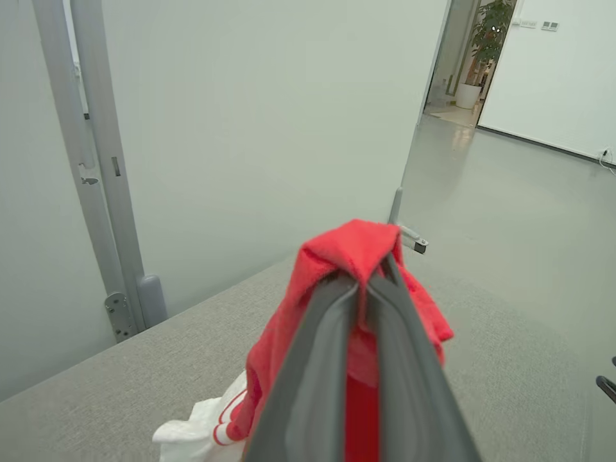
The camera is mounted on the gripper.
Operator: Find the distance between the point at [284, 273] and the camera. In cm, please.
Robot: approx. 56.0 centimeters
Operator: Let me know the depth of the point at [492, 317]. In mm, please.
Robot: approx. 501 millimeters
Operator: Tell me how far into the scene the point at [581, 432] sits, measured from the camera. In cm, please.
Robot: approx. 34.8 centimeters
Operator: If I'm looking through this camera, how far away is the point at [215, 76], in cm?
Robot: approx. 61.3 centimeters
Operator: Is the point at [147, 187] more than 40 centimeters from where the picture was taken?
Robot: yes
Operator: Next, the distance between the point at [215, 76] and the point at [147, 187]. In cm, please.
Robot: approx. 24.9 centimeters
